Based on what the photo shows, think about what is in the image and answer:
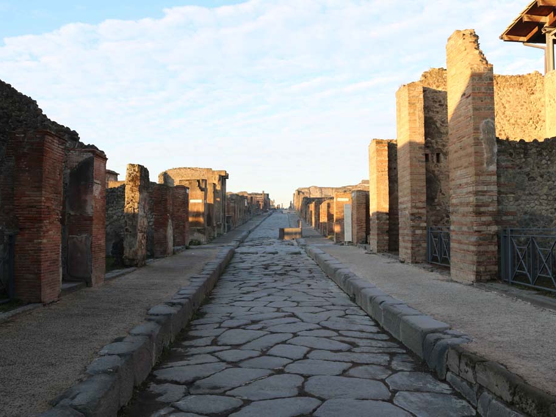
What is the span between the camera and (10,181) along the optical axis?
19.9 ft

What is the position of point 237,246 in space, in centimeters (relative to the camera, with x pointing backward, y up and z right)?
(-1666, -136, -146)

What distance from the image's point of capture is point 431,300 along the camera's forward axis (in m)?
5.38

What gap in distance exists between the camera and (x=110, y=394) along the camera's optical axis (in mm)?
2667

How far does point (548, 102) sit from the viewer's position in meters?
13.3

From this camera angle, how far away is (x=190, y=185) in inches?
712

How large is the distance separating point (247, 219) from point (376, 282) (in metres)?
36.7

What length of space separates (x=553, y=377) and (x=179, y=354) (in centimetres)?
287

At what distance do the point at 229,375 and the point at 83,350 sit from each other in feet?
3.55

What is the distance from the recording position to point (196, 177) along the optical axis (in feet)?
104

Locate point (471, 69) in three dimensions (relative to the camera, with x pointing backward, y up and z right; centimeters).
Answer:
(-683, 206, 288)

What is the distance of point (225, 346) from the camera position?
4250 millimetres

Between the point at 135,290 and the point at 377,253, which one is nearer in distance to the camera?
the point at 135,290

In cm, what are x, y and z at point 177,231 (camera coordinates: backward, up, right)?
(-1503, -73, -322)

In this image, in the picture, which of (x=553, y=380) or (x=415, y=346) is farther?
(x=415, y=346)

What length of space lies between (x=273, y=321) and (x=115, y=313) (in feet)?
5.47

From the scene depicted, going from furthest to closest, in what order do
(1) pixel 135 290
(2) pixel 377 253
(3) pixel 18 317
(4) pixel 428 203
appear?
1. (2) pixel 377 253
2. (4) pixel 428 203
3. (1) pixel 135 290
4. (3) pixel 18 317

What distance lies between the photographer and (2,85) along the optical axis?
7.32 meters

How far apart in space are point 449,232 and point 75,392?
747 centimetres

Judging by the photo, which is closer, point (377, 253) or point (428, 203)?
point (428, 203)

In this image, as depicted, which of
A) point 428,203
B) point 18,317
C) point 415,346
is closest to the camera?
point 415,346

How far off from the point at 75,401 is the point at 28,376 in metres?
0.67

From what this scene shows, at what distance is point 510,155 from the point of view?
7.37 m
